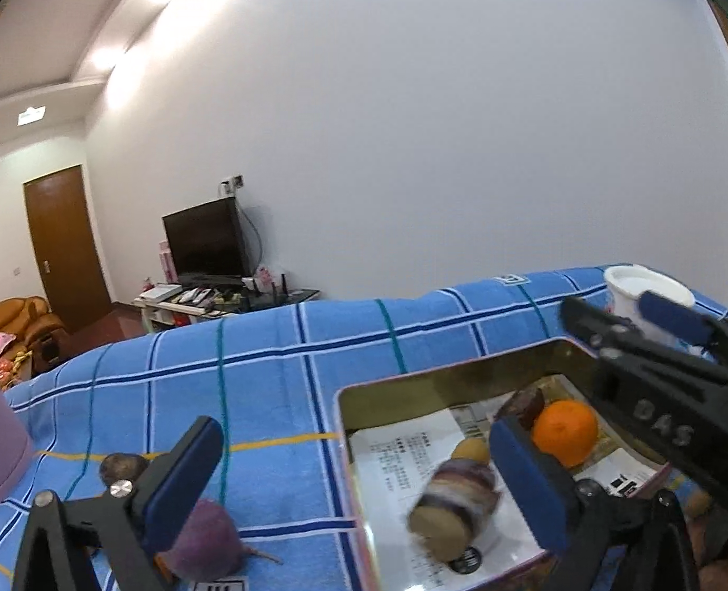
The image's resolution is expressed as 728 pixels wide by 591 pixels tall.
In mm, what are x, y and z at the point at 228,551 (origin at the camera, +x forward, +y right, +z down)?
(114, -69, 128)

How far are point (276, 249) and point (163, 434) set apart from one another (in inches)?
59.99

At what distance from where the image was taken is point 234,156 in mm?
1591

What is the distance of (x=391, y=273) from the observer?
4.594 feet

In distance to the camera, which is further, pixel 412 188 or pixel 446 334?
pixel 412 188

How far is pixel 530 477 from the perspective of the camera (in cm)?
7.3

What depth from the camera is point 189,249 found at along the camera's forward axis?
5.958 feet

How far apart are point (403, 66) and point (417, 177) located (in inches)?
19.04

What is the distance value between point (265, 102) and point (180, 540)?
1745 millimetres

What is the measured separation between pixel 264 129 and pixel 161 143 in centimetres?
112.7

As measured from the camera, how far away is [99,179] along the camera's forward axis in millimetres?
2642

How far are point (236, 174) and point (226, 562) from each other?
184.5 centimetres

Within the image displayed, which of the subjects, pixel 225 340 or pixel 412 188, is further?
pixel 412 188

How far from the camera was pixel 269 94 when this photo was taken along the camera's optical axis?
4.451 feet

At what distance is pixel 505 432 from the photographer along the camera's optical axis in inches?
3.69

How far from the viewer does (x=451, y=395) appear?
0.766 ft

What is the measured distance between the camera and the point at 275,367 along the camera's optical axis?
0.266 metres

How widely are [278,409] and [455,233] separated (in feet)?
3.629

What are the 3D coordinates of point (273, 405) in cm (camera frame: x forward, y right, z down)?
(24.7, -7.4, 9.0)

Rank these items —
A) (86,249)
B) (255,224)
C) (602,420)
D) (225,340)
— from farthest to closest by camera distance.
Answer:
1. (86,249)
2. (255,224)
3. (225,340)
4. (602,420)

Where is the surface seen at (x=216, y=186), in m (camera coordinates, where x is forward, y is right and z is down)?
(1.727, -0.878, -0.681)

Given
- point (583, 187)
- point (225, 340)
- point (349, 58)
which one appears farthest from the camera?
point (349, 58)

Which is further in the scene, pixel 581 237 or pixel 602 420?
pixel 581 237
